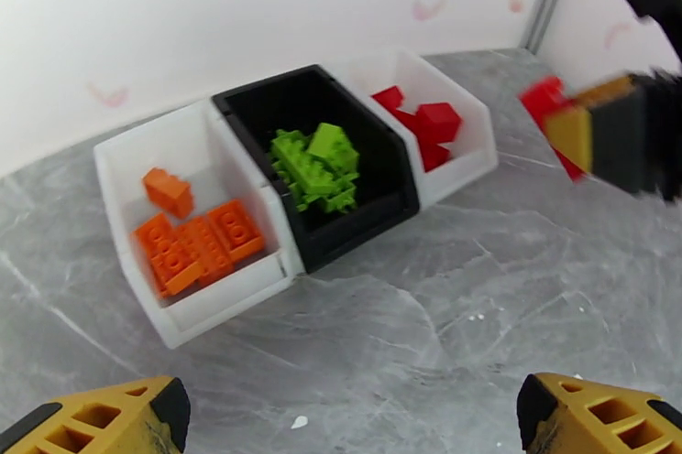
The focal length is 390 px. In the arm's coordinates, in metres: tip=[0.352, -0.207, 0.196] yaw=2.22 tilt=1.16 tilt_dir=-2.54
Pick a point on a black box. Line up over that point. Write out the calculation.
Black box: at (299, 100)
Where the gripper would land: (325, 446)
Error right in the picture: about -0.045 m
Error up in the picture: about 0.311 m
Picture right, in the arm's axes = (cos(yaw), sin(yaw)) = (cos(2.22), sin(2.22)) = (-0.605, 0.797)
Picture up, in the arm's axes = (-sin(yaw), cos(yaw)) = (-0.797, -0.605)
Move = error right * picture right + error up * picture up = -0.045 * (-0.605, 0.797) + 0.311 * (-0.797, -0.605) = (-0.221, -0.224) m
Goal = tip + move = (0.352, -0.207) + (-0.221, -0.224) = (0.131, -0.431) m
Length of the move = sqrt((-0.221)^2 + (-0.224)^2) = 0.315 m
Lined up before the move (within 0.02 m)? 0.315 >= 0.02, so no
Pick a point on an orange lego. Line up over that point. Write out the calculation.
Orange lego: at (169, 192)
Where the gripper would land: (325, 446)
Error right in the picture: about -0.150 m
Error up in the picture: about 0.191 m
Picture right, in the arm's axes = (cos(yaw), sin(yaw)) = (cos(2.22), sin(2.22)) = (-0.605, 0.797)
Picture up, in the arm's axes = (-sin(yaw), cos(yaw)) = (-0.797, -0.605)
Move = error right * picture right + error up * picture up = -0.150 * (-0.605, 0.797) + 0.191 * (-0.797, -0.605) = (-0.061, -0.235) m
Goal = tip + move = (0.352, -0.207) + (-0.061, -0.235) = (0.291, -0.442) m
Length of the move = sqrt((-0.061)^2 + (-0.235)^2) = 0.243 m
Lined up before the move (within 0.02 m)? 0.243 >= 0.02, so no
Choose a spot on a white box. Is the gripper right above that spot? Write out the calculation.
White box: at (189, 142)
Where the gripper would land: (325, 446)
Error right in the picture: about -0.145 m
Error up in the picture: about 0.246 m
Picture right, in the arm's axes = (cos(yaw), sin(yaw)) = (cos(2.22), sin(2.22)) = (-0.605, 0.797)
Picture up, in the arm's axes = (-sin(yaw), cos(yaw)) = (-0.797, -0.605)
Move = error right * picture right + error up * picture up = -0.145 * (-0.605, 0.797) + 0.246 * (-0.797, -0.605) = (-0.108, -0.264) m
Goal = tip + move = (0.352, -0.207) + (-0.108, -0.264) = (0.244, -0.471) m
Length of the move = sqrt((-0.108)^2 + (-0.264)^2) = 0.285 m
Lined up (within 0.02 m)? 0.285 >= 0.02, so no
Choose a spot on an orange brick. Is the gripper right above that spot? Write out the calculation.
Orange brick: at (197, 234)
Where the gripper would land: (325, 446)
Error right in the picture: about -0.119 m
Error up in the picture: about 0.163 m
Picture right, in the arm's axes = (cos(yaw), sin(yaw)) = (cos(2.22), sin(2.22)) = (-0.605, 0.797)
Picture up, in the arm's axes = (-sin(yaw), cos(yaw)) = (-0.797, -0.605)
Move = error right * picture right + error up * picture up = -0.119 * (-0.605, 0.797) + 0.163 * (-0.797, -0.605) = (-0.058, -0.193) m
Goal = tip + move = (0.352, -0.207) + (-0.058, -0.193) = (0.294, -0.400) m
Length of the move = sqrt((-0.058)^2 + (-0.193)^2) = 0.202 m
Lined up (within 0.02 m)? 0.202 >= 0.02, so no
